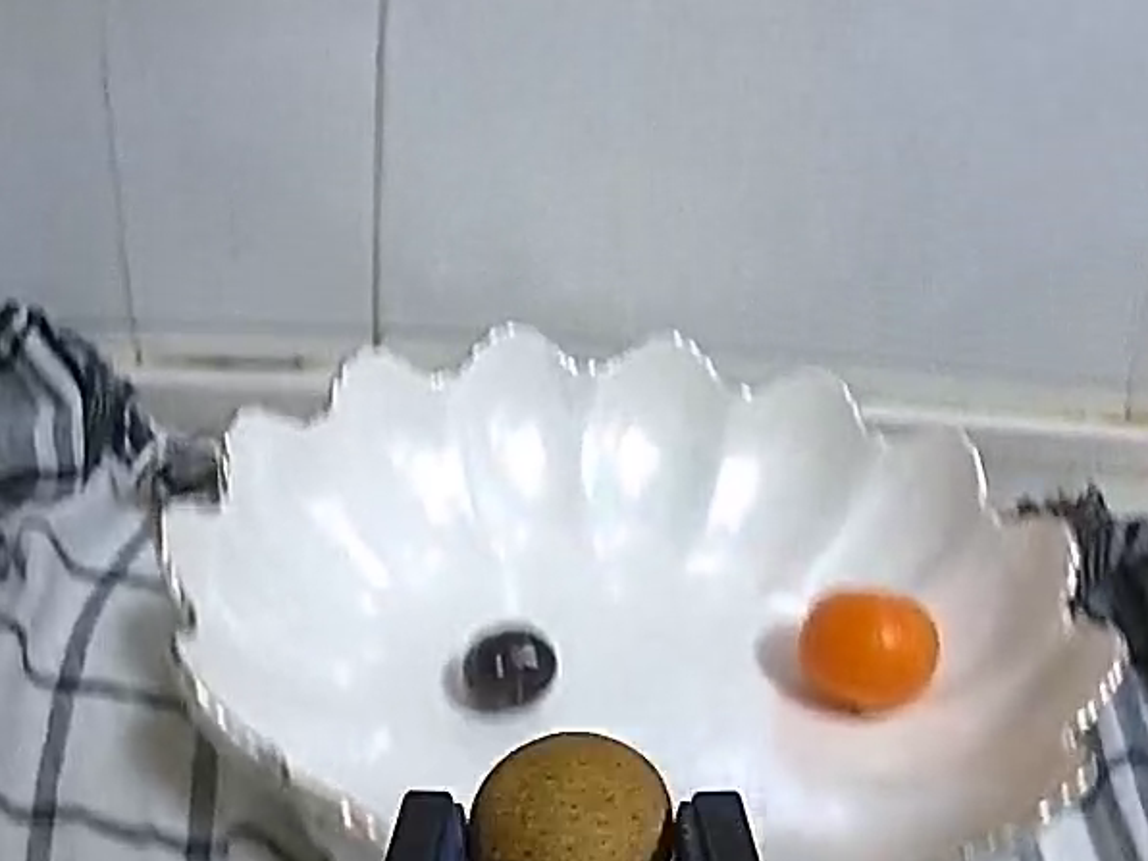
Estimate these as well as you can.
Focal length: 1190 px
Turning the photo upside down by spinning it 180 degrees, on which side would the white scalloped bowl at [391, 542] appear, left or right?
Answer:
right
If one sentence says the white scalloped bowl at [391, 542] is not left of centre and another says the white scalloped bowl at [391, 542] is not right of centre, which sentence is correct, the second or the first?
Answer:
the second
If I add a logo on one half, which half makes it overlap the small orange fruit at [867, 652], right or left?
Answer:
right
